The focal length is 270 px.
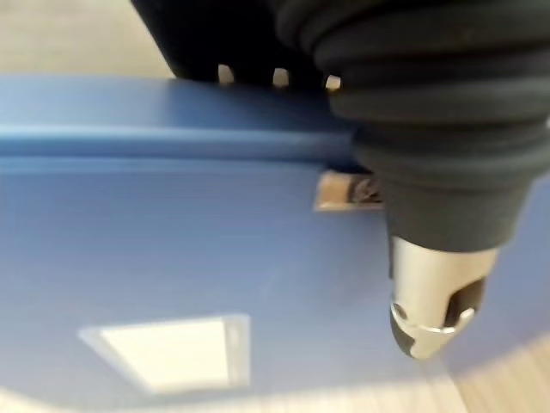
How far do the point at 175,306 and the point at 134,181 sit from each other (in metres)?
0.054

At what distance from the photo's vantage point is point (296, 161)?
0.069 m

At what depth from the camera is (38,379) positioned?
0.139 metres

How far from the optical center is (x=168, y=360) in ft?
0.455

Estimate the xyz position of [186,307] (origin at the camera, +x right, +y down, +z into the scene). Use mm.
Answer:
(-37, 33, 104)

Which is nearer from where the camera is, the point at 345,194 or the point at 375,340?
the point at 345,194

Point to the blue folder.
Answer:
(155, 240)

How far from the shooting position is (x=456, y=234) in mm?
65

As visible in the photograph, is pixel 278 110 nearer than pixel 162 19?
Yes

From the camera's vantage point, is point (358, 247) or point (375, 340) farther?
point (375, 340)

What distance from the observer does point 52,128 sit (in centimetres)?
6.1

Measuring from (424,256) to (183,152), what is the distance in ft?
0.223

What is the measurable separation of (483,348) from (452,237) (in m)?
0.158

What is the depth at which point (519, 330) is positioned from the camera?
159mm

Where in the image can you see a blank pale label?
(172,351)

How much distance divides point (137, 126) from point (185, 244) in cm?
3.5

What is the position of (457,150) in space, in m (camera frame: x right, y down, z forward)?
(0.036, -0.014, 0.055)

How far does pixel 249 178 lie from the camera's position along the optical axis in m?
0.071

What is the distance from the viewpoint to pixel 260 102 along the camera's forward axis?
81 mm
